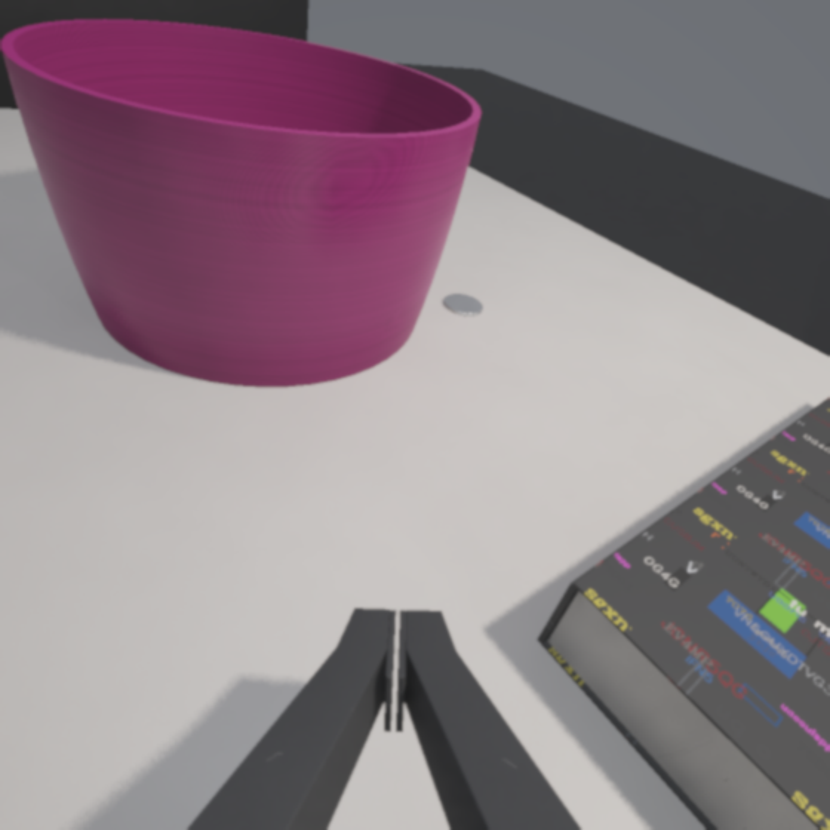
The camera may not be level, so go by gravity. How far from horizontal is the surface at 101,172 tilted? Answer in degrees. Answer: 87
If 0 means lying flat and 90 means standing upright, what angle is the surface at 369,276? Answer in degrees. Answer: 84
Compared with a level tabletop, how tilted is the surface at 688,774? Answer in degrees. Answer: 90
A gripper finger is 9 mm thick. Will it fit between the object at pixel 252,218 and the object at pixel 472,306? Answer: Yes
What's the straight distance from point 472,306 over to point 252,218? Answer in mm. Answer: 165
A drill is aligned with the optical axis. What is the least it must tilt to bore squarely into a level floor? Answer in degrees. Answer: 51
